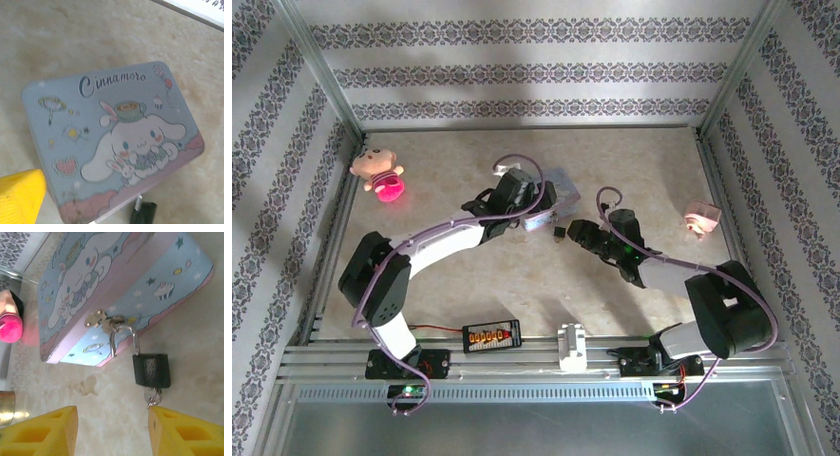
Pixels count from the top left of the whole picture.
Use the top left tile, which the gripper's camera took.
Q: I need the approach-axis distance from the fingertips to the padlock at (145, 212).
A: 7.7 cm
